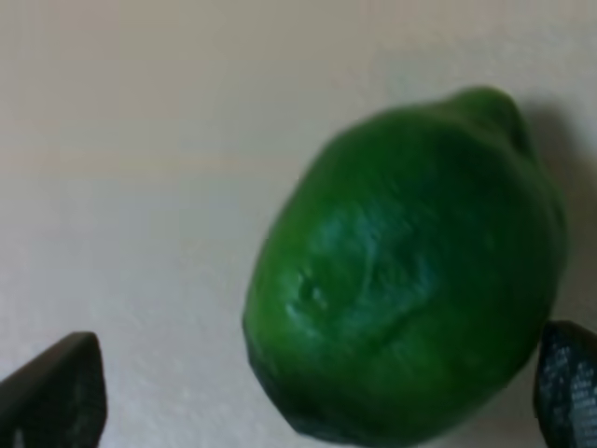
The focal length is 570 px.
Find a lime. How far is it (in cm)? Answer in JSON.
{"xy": [411, 279], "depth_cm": 10.4}
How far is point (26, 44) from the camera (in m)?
0.191
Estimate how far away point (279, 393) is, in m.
0.122
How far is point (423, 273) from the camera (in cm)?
10.3
